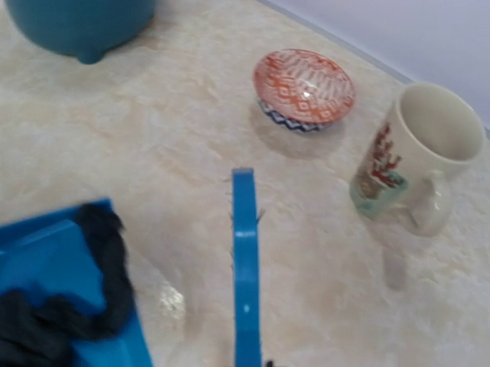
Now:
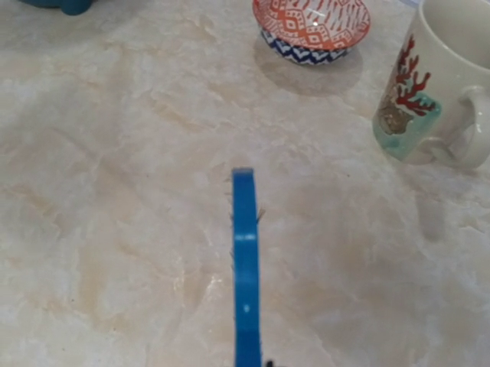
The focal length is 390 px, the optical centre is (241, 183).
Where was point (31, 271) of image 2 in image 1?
hidden
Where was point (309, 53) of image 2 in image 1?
[300, 125]
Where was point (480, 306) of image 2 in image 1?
[433, 347]
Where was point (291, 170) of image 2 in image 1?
[278, 225]
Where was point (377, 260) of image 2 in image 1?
[347, 305]
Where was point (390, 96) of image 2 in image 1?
[367, 168]
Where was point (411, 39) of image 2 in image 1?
[388, 126]
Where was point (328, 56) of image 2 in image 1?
[316, 128]
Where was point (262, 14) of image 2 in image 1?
[260, 83]
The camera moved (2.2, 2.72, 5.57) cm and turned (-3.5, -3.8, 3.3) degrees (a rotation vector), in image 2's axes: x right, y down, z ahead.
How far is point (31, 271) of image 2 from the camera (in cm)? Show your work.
Match in image 1: hidden, so can't triangulate
Depth by eye: about 28.8 cm
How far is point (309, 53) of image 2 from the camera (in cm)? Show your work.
Match in image 1: (300, 125)
Lens distortion: too large to triangulate
Depth by eye: about 34.3 cm
